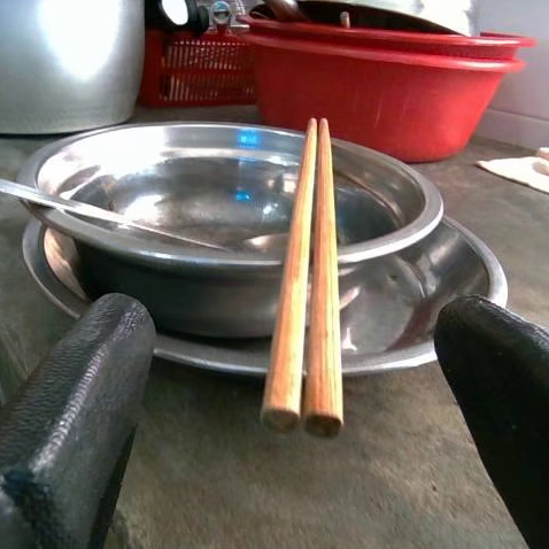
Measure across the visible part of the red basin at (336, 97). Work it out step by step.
Real span ≈ 20.5 cm
Opposite edges: (258, 89), (483, 113)
Apparent span = √((483 - 258)² + (113 - 89)²) = 226 px
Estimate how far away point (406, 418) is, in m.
0.15
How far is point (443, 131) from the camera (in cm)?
40.8
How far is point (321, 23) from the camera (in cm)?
36.5
